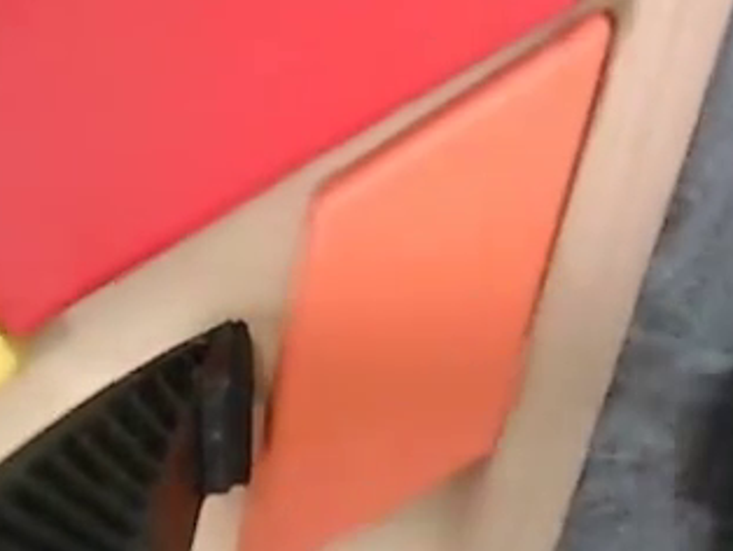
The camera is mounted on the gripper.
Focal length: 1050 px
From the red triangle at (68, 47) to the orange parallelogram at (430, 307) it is 4.6 centimetres.
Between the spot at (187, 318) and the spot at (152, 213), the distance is 1.6 centimetres.
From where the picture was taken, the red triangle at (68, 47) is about 10.0 centimetres away.
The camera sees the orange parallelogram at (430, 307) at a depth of 11.4 centimetres.
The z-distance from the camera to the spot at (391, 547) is 12.8 centimetres.
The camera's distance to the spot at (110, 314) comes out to 11.7 centimetres.
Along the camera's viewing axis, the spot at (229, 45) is 10.1 centimetres out.
